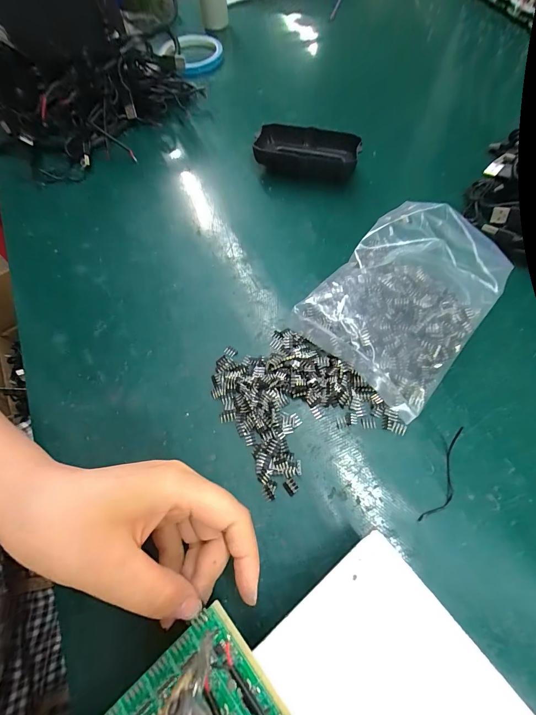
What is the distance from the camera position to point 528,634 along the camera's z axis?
0.580 ft

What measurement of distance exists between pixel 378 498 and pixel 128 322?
244 mm

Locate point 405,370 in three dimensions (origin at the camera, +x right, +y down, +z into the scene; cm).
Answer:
(10.5, 1.0, 23.9)

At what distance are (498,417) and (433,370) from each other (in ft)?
0.186

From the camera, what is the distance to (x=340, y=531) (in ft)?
0.666

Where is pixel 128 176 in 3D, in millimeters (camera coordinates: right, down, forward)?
(-159, -206, 355)

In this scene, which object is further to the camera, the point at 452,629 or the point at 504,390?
the point at 504,390

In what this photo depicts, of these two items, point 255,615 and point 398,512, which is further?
point 398,512

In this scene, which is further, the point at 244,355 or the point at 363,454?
the point at 244,355

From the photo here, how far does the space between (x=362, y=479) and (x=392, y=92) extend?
109.9 centimetres

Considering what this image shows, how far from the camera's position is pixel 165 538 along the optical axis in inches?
7.28

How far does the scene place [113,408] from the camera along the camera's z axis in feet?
0.787

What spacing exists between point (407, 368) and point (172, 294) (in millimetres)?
212

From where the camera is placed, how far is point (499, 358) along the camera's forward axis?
0.816ft

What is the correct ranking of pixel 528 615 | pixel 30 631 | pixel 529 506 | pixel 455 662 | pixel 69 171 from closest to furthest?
pixel 455 662
pixel 528 615
pixel 529 506
pixel 30 631
pixel 69 171

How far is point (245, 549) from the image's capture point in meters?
0.156

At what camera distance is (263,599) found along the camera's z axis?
188 millimetres

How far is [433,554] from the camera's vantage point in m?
0.195

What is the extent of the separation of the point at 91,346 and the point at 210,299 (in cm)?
10.9

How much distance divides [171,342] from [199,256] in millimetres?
96

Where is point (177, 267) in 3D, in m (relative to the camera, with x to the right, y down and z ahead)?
(-0.087, -0.087, 0.299)

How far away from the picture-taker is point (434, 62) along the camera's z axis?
828 millimetres

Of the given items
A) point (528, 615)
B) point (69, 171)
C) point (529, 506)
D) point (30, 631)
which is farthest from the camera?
point (69, 171)
